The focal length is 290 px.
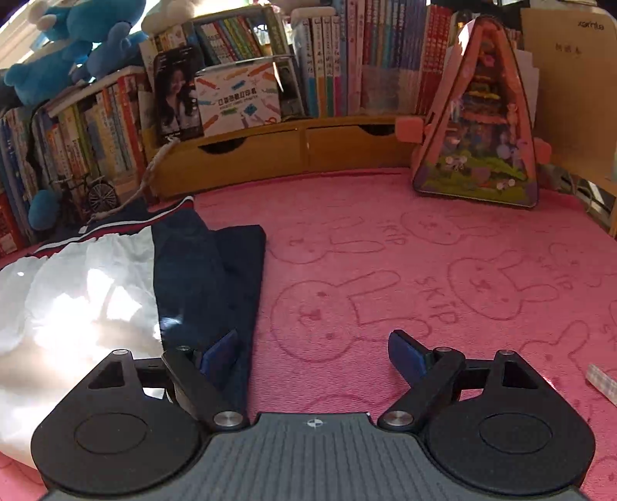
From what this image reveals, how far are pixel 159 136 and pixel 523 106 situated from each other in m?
0.51

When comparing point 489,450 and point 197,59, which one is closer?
point 489,450

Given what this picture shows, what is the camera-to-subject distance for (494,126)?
26.8 centimetres

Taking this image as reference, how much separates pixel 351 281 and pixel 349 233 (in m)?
0.07

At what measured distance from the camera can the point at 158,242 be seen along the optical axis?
0.705 feet

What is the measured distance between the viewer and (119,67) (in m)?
0.31

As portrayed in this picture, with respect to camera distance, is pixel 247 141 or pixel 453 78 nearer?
pixel 453 78

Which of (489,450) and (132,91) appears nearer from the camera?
(489,450)

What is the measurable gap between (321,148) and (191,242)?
269mm

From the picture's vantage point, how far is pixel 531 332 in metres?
0.16

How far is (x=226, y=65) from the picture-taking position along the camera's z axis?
0.32 m

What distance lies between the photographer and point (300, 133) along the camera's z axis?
1.267 feet

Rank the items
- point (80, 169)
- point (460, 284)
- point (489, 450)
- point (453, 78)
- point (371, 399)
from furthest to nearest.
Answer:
point (80, 169) > point (453, 78) > point (460, 284) > point (371, 399) > point (489, 450)

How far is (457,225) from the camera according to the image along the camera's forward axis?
10.90 inches

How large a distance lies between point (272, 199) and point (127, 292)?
0.23 m

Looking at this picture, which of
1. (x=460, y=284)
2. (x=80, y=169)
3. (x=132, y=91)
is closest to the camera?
(x=460, y=284)

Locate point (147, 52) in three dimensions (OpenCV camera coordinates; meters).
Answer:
(-0.280, -0.360, 0.322)

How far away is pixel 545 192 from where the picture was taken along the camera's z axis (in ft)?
1.11

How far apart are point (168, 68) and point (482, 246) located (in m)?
0.50

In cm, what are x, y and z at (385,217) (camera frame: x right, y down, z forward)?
(7.5, -5.2, 29.9)

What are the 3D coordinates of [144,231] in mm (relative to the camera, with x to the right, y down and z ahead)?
(-155, -32, 230)

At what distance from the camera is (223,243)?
236 mm

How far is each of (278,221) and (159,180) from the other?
229 mm
